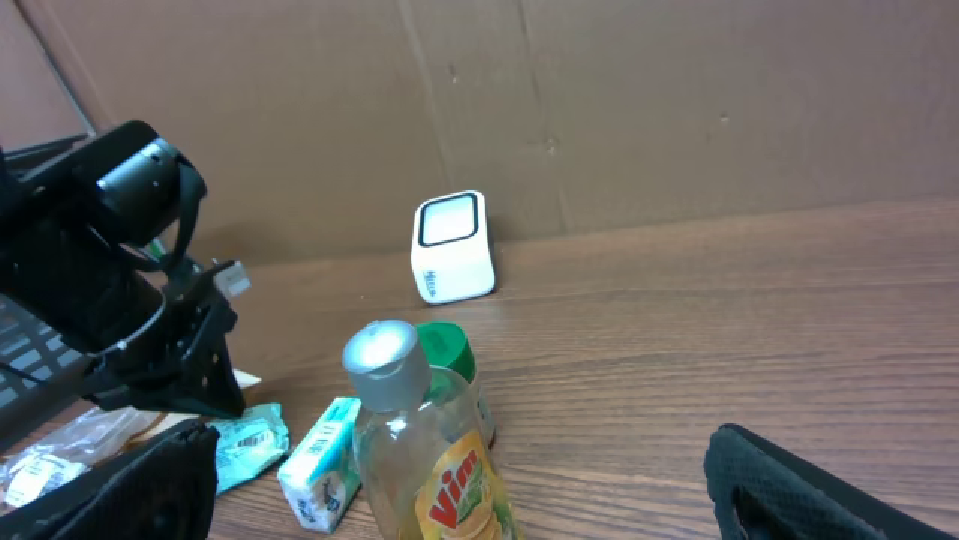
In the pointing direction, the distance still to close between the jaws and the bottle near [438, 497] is 6.9 cm.
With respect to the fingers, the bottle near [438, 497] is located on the left.
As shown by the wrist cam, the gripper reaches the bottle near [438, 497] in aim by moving down.
